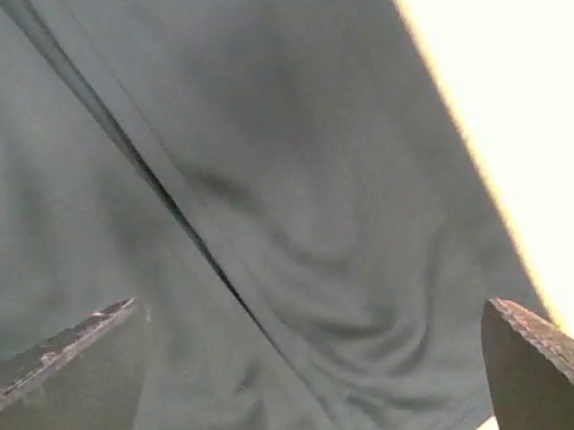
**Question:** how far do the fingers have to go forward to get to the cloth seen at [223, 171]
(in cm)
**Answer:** The cloth seen at [223, 171] is 9.9 centimeters ahead.

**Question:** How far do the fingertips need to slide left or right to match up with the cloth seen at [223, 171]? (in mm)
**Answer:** 41 millimeters to the left, approximately.

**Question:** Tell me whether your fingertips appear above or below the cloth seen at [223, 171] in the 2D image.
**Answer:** The fingertips appear below the cloth seen at [223, 171] in the 2D image.

